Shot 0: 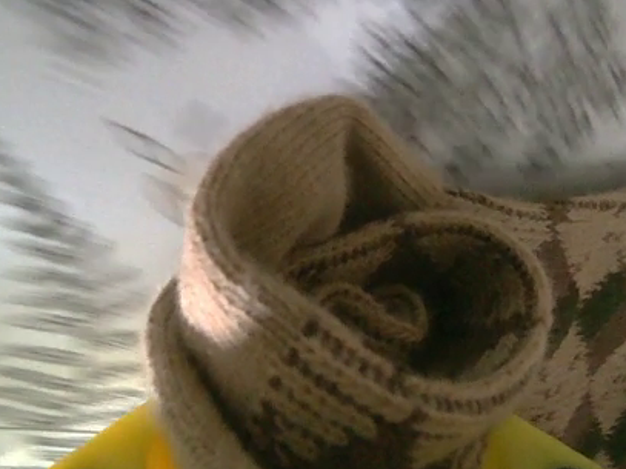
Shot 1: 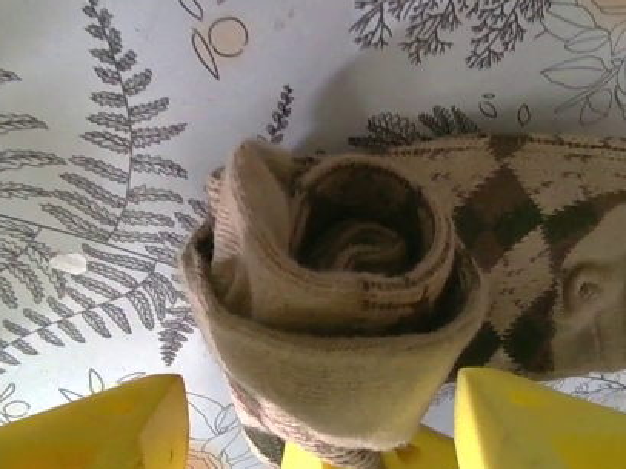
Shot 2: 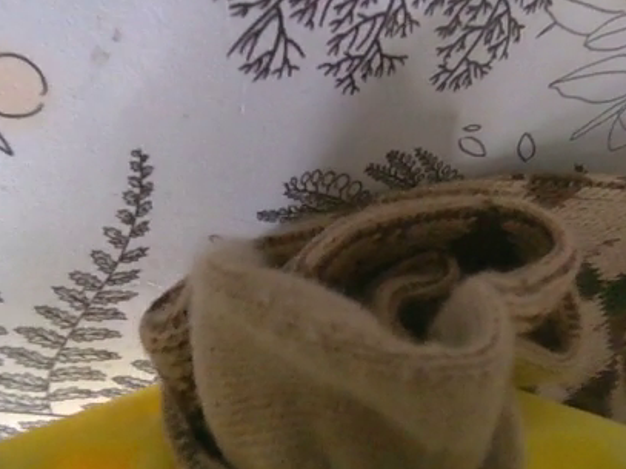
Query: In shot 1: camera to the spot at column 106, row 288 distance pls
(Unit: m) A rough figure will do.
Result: approximately 0.13 meters
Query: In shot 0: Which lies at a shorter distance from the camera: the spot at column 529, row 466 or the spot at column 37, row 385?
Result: the spot at column 529, row 466
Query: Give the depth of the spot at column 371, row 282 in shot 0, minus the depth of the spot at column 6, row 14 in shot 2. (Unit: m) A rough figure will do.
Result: 0.02 meters
